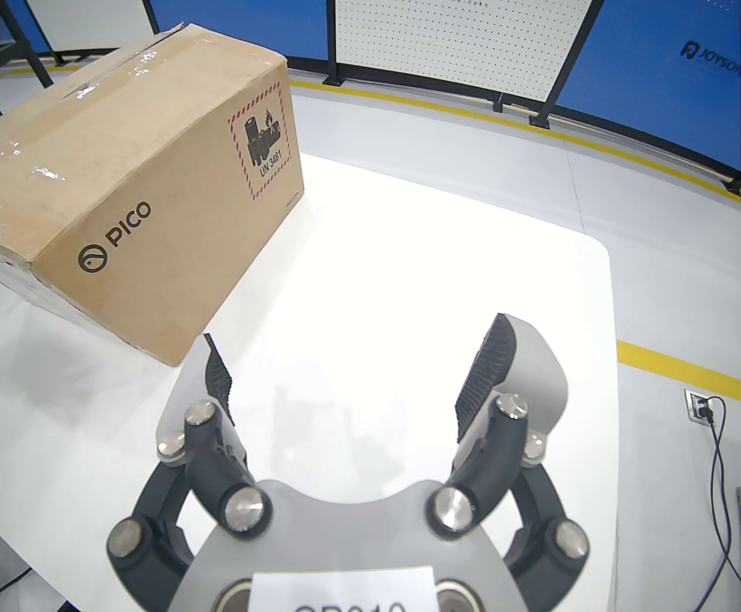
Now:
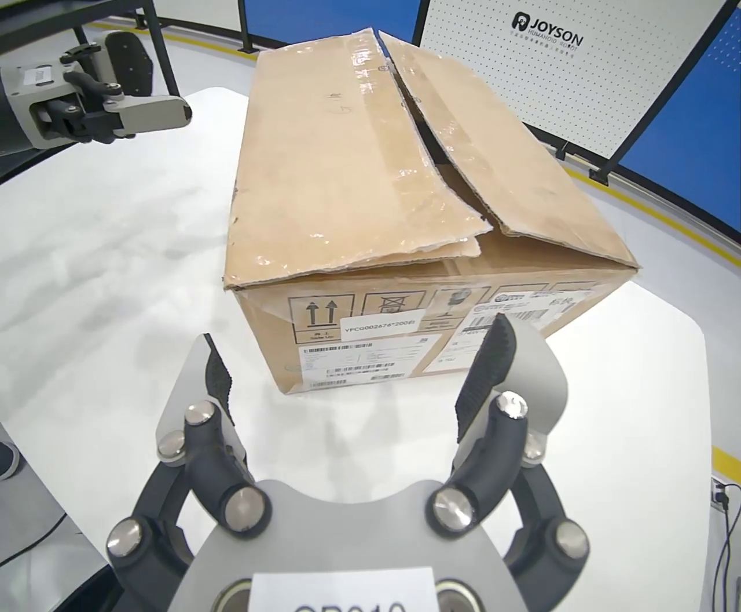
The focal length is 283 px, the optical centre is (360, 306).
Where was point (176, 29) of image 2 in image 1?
[92, 58]
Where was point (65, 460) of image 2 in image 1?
out of view
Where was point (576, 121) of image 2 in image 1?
[505, 70]
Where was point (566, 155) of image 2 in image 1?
[503, 106]
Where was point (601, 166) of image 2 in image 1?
[538, 110]
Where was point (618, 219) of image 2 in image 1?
[562, 159]
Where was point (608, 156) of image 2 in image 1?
[543, 99]
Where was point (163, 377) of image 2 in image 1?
[47, 396]
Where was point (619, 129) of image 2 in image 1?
[548, 70]
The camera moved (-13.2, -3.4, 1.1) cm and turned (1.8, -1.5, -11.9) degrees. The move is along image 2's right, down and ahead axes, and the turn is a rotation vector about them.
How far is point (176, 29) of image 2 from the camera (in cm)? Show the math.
In image 1: (92, 58)
Lens distortion: too large to triangulate
Depth by eye: about 236.4 cm
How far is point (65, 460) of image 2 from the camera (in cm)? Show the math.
In image 1: out of view, so can't triangulate
Depth by eye: about 21.1 cm
